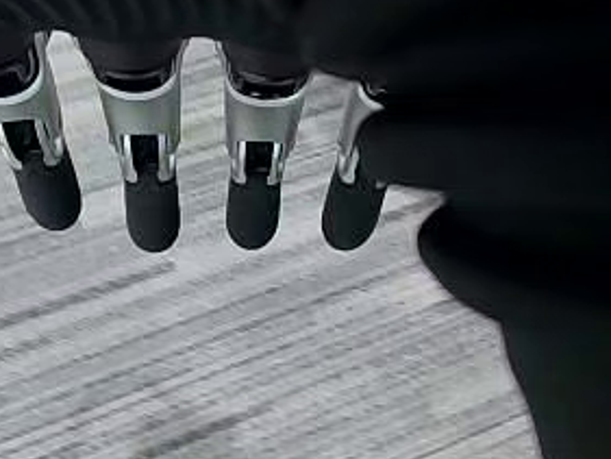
[request] Which is at less depth: the point at (201,251) or the point at (362,218)? Tell me briefly.
[reply] the point at (362,218)
[request] Work out how far the point at (405,344) is from the camera's viewpoint. Answer in meters. Answer in a sentence.
[reply] The camera is 0.614 meters from the point at (405,344).
[request] Who's closer to the camera, the point at (340,216) or the point at (279,399)? Answer in a sentence.
[reply] The point at (340,216) is closest.
[request] Tell me the distance between the camera and the point at (155,420). Answer in meters. Answer in a sentence.
[reply] I'd say 0.540 meters.
[request] How far off is the point at (201,251) from the point at (431,362) (meters)? Tell me briefly.
[reply] Around 0.227 meters.
[request] Between the point at (362,218) and the point at (340,216), how far is it (meters)? Tell me briefly.
[reply] approx 0.006 meters
[request] Judging from the image, how far is the point at (155,420) from the point at (405,344) (meters)? Tell me briefly.
[reply] Best guess: 0.231 meters.
